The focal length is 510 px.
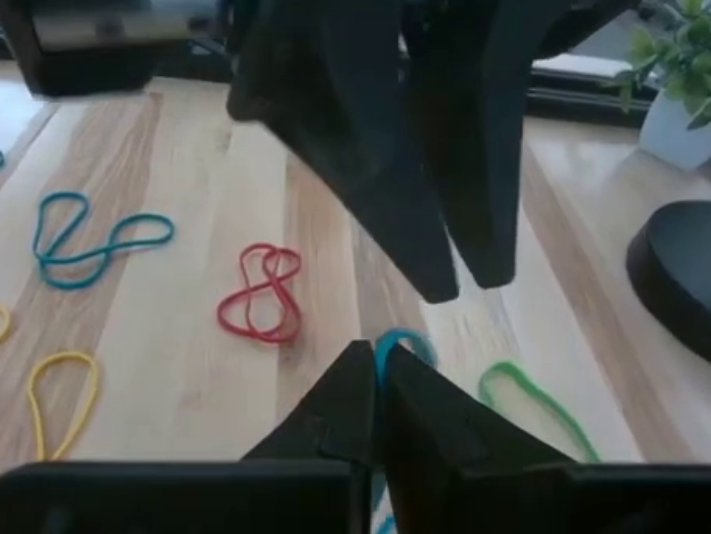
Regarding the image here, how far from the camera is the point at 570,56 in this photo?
555 millimetres

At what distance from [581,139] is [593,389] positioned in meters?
0.289

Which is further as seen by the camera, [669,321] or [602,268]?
[602,268]

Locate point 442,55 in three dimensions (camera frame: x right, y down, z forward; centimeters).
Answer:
(2.2, -5.4, 13.2)

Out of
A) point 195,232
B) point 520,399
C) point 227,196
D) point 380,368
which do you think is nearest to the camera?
point 380,368

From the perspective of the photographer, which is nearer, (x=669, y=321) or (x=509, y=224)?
(x=509, y=224)

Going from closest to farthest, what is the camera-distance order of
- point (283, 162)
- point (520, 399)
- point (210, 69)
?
point (520, 399), point (283, 162), point (210, 69)

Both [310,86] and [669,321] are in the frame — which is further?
[669,321]

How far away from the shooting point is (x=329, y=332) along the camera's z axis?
268mm

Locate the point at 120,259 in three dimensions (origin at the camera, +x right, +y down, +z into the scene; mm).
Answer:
(-133, -4, 278)

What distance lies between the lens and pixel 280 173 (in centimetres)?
36.3

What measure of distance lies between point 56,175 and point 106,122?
0.241ft

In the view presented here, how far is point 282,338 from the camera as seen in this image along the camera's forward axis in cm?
25.8

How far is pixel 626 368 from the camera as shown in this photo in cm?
28.6

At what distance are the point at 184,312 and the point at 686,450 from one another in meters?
0.260

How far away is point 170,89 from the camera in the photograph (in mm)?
424

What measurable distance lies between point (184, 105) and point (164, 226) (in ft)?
0.504

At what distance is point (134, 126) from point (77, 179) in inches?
2.93

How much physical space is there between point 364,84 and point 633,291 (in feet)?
0.958

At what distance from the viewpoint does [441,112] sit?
0.136 meters

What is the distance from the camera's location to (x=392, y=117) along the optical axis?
0.371 ft

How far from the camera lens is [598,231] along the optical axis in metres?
0.377

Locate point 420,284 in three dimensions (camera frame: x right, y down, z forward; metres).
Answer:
(0.016, 0.004, 0.130)
